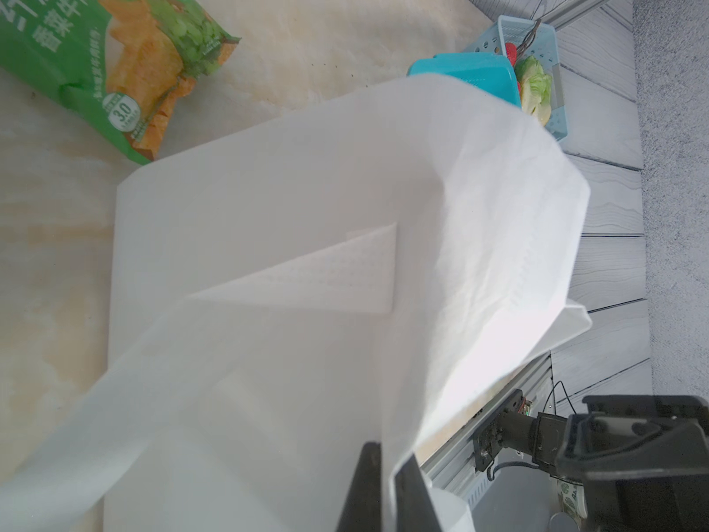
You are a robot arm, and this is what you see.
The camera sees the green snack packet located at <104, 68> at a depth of 20 cm.
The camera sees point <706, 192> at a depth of 54 cm.
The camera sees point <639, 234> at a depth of 62 cm.
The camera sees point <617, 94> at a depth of 59 cm.
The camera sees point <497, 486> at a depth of 53 cm.
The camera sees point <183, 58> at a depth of 23 cm.
